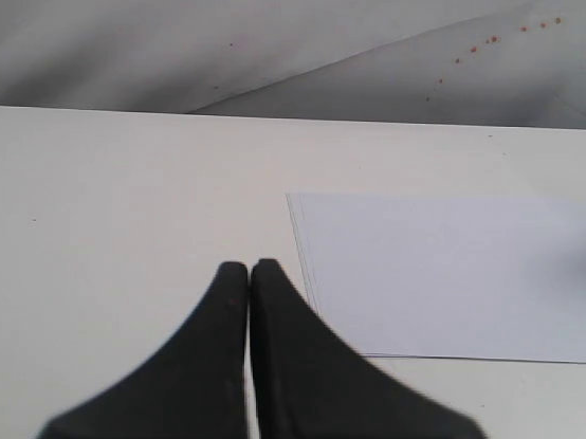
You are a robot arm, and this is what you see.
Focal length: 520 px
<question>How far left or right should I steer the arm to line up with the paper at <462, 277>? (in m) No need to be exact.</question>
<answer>Right by 0.18 meters</answer>
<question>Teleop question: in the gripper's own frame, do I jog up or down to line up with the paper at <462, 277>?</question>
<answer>Down</answer>
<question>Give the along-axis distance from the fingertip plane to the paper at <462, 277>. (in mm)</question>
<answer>287 millimeters</answer>
